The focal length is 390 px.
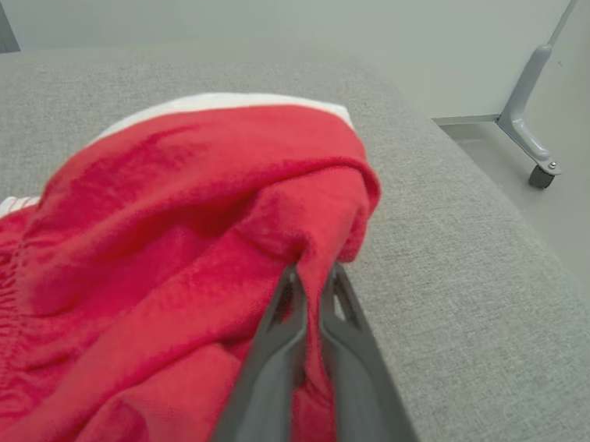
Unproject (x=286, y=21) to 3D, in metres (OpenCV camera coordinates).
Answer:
(-0.013, -0.331, 0.656)

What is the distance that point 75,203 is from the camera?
137mm

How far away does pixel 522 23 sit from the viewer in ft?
2.605

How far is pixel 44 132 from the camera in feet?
0.766

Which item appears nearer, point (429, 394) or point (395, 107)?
point (429, 394)

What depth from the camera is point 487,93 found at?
35.51 inches

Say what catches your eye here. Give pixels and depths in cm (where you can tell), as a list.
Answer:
- caster leg (528, 149): 96.8 cm
- garment (127, 290)

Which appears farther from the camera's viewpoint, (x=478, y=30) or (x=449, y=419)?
(x=478, y=30)

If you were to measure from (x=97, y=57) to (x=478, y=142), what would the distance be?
1023 millimetres

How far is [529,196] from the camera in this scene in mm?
979

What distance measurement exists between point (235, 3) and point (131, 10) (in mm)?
155

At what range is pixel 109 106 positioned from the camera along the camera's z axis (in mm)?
261

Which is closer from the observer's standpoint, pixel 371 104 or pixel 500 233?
pixel 500 233

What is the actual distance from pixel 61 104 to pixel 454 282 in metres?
0.266

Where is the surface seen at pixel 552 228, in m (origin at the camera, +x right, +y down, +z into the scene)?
(0.605, 0.019, 0.888)

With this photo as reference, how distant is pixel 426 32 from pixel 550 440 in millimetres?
763

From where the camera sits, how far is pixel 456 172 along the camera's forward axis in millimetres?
261

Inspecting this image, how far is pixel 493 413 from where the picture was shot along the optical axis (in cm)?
15.3
